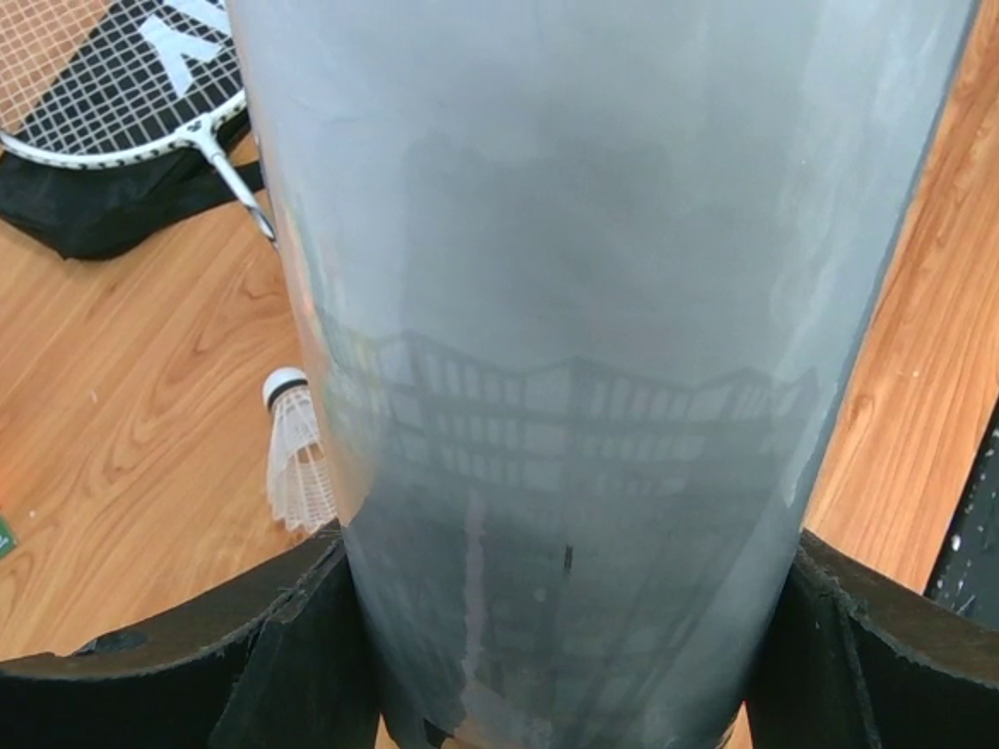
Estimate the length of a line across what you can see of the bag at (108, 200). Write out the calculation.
True span: about 4.9 cm
Endpoints: (108, 169), (109, 257)
Apparent span = sqrt((109 - 108)^2 + (257 - 169)^2) = 88 px
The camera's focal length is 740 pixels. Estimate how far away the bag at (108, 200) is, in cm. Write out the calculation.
Distance from the camera = focal length * true span / apparent span = 740 * 4.9 / 88 = 41.2 cm
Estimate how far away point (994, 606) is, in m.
0.326
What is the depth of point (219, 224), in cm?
41.4
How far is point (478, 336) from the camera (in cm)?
6.4
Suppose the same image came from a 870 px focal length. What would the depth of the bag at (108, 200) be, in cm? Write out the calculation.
Distance from the camera = focal length * true span / apparent span = 870 * 4.9 / 88 = 48.4 cm
